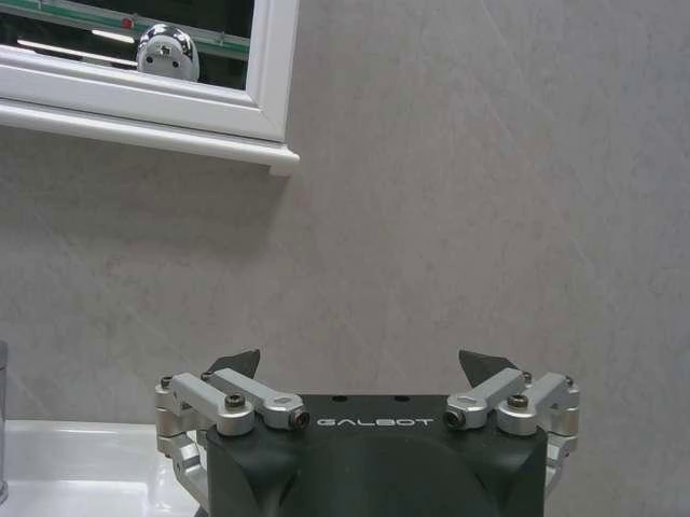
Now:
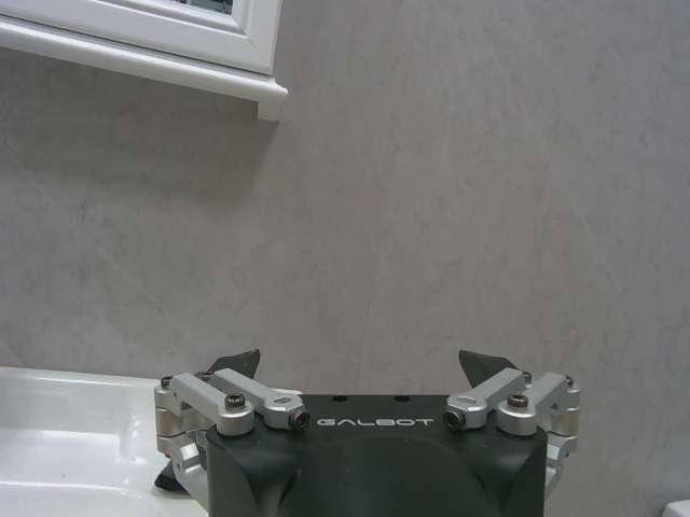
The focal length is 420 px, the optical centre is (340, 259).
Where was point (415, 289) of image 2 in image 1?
[424, 327]
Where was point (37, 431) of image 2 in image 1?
[69, 483]
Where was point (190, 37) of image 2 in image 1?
[208, 113]
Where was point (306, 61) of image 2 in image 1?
[313, 120]
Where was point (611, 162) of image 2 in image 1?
[606, 197]
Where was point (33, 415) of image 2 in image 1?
[66, 466]
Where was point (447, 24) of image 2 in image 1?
[444, 77]
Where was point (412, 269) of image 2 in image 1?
[420, 309]
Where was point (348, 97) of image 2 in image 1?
[354, 150]
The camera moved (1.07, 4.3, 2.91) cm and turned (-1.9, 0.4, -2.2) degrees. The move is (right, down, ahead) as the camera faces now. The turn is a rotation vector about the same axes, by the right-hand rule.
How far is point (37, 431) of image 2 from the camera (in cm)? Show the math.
Match in image 1: (69, 483)
Lens distortion: small
Without the rotation = (69, 483) rotated by (1.9, -0.4, 2.2) degrees = (61, 456)
Disparity in y = 456 − 431 = 25 px
Pixels from centre = 456 − 259 = 197 px
Depth = (focal length × move down − pixels from centre × move ahead) / disparity = (420 × 4.3 − 197 × 2.91) / 25 = (1806 − 573.27) / 25 = 1232.73 / 25 = 49.3 cm
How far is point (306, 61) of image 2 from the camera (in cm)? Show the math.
Match in image 1: (313, 120)
Lens distortion: small
Without the rotation = (313, 120) rotated by (1.9, -0.4, 2.2) degrees = (315, 103)
Disparity in y = 103 − 61 = 42 px
Pixels from centre = 103 − 259 = -156 px
Depth = (focal length × move down − pixels from centre × move ahead) / disparity = (420 × 4.3 − (-156) × 2.91) / 42 = (1806 − (-453.96)) / 42 = 2259.96 / 42 = 53.8 cm
